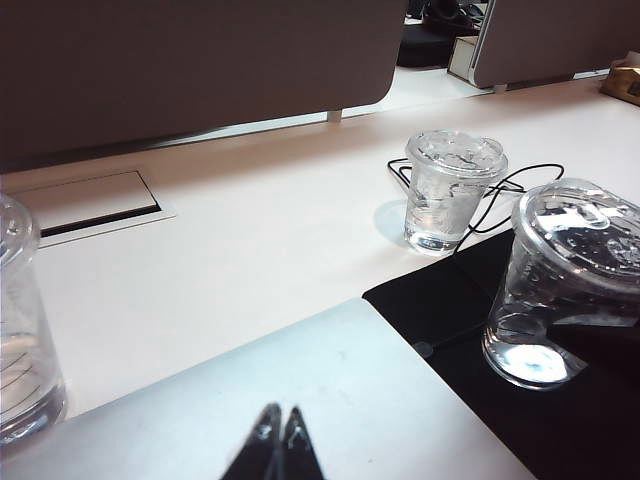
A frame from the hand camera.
Would you say the coffee cup at pixel (566, 270) lies more than 0.15 m from where the camera is?

Yes.

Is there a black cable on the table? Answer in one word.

Yes

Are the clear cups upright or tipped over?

The clear cups are upright.

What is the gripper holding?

Nothing

Is the surface at (308, 99) or is the laptop at pixel (329, 400) the farther one from the camera? Answer in a sentence.

It would be the surface at (308, 99).

